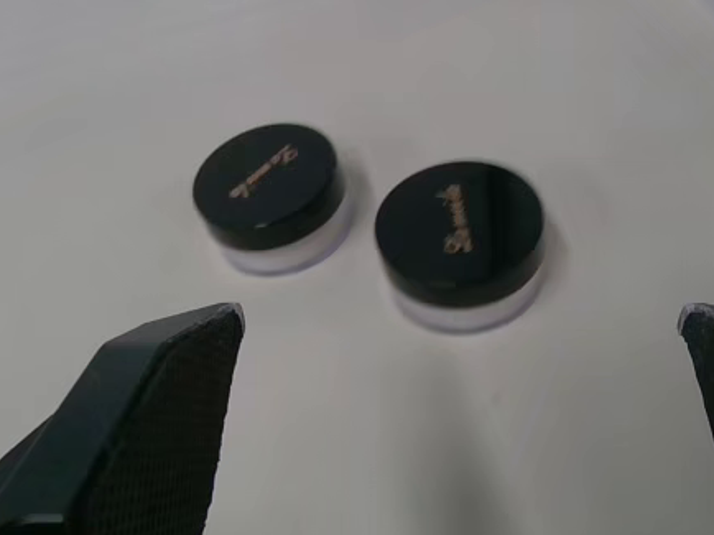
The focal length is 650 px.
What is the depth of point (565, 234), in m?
0.216
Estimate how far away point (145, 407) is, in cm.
6.6
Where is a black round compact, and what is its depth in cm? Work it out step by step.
Pixel: (459, 227)
Opposite edges: (459, 162), (459, 331)
Span in the image = 331 − 162 = 169 px
Actual span ≈ 5.5 cm
Depth = focal length × actual span ÷ span in the image = 650 × 5.5 ÷ 169 = 21.2 cm
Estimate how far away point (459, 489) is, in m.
0.166
